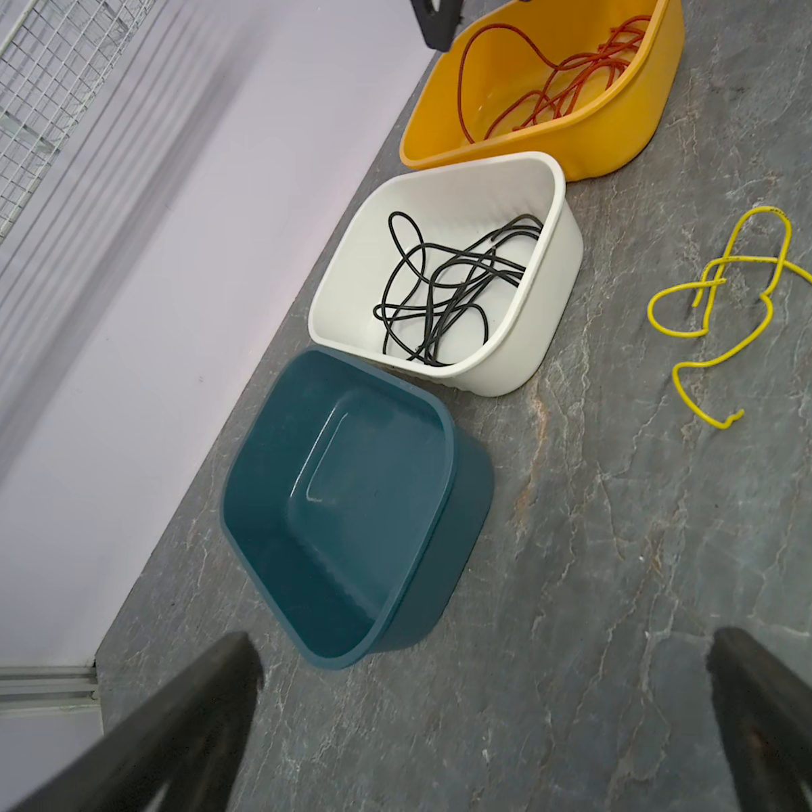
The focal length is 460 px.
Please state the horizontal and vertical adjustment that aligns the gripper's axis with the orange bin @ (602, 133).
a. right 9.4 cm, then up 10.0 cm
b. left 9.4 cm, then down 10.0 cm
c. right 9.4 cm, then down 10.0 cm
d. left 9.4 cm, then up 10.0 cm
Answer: a
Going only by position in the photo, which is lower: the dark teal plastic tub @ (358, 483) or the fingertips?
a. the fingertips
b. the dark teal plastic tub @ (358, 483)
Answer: a
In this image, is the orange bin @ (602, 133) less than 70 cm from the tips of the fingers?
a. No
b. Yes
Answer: b
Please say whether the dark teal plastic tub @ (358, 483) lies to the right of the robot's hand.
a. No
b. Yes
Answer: a
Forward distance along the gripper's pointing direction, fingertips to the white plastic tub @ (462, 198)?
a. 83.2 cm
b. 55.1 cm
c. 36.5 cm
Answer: c
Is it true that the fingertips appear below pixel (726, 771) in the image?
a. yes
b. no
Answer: b
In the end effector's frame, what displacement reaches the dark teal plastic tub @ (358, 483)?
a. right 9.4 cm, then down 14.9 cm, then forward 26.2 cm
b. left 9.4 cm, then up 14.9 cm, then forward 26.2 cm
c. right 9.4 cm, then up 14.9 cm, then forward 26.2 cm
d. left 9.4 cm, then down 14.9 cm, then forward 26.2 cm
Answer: d
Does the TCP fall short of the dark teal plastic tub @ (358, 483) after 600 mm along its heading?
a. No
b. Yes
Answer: a
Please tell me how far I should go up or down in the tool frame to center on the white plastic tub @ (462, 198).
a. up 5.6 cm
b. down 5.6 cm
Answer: a
